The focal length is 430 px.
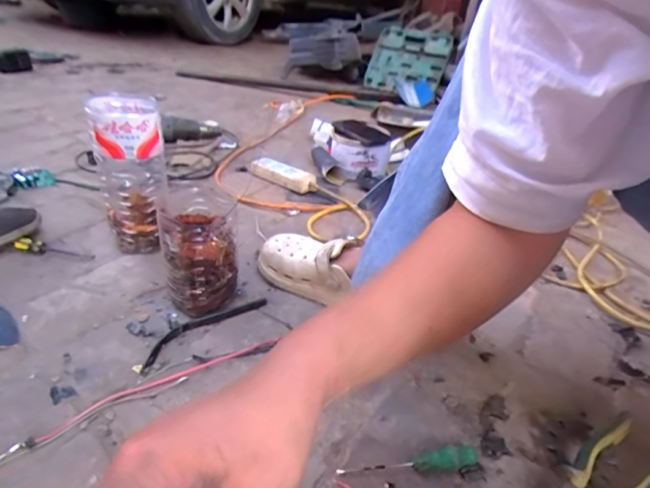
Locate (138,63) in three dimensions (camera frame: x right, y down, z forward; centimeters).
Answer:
(-83.9, -81.1, 193.1)

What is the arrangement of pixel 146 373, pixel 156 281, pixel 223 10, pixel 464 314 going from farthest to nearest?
pixel 223 10
pixel 156 281
pixel 146 373
pixel 464 314

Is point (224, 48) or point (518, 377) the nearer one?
point (518, 377)

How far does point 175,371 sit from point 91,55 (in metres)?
1.97

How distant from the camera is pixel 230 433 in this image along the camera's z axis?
0.18 m

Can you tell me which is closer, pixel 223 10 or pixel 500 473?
pixel 500 473

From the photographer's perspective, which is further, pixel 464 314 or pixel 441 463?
pixel 441 463

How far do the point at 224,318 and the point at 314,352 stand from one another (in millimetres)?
407

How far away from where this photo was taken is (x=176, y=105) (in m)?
1.36

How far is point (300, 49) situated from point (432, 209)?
164.3cm

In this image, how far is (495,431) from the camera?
1.619ft

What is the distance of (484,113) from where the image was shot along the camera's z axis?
28.3cm

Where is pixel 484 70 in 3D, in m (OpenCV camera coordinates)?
(0.104, -0.114, 0.282)

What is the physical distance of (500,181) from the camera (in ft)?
0.95

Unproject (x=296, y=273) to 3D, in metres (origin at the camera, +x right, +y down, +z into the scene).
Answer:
(-0.043, 0.044, 0.641)

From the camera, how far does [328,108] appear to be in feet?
4.95

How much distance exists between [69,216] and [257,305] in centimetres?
43.1

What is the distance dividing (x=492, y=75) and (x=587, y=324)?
1.801ft

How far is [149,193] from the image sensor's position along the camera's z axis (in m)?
0.70

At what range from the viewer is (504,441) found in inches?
19.12

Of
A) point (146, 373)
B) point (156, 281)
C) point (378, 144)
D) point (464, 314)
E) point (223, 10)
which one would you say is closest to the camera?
point (464, 314)

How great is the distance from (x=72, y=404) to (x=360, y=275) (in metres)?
0.35

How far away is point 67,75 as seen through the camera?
1833 millimetres
